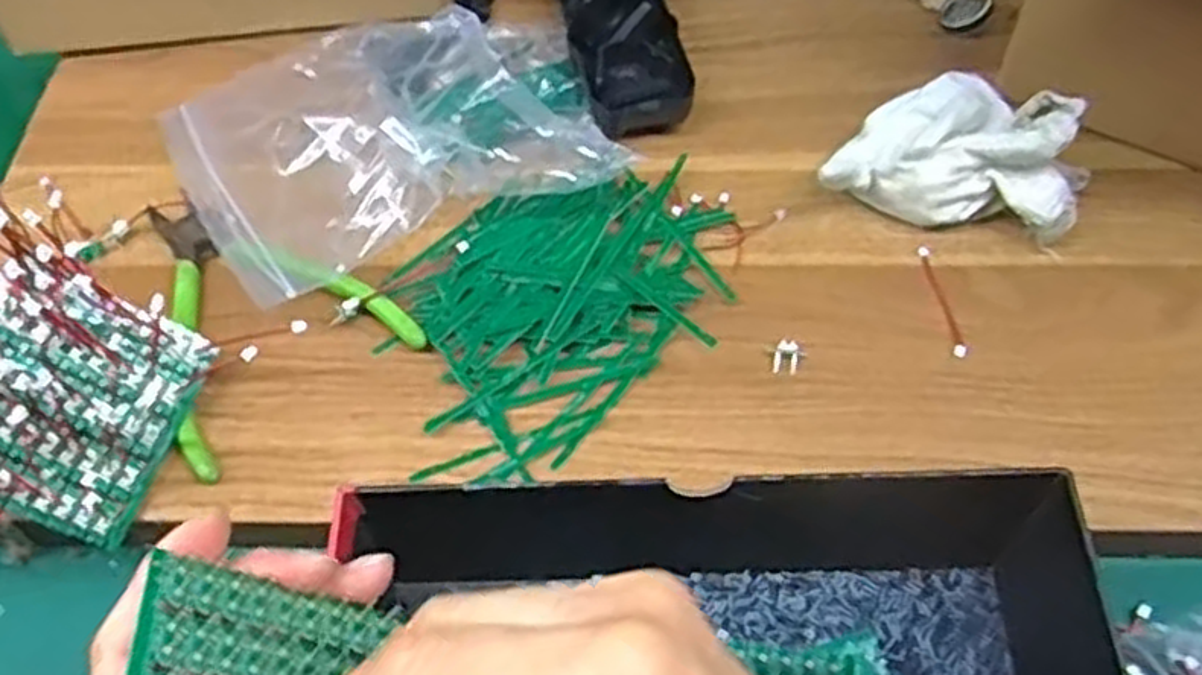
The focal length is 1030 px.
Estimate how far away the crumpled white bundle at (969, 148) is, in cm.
46.0
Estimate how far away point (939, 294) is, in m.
0.447
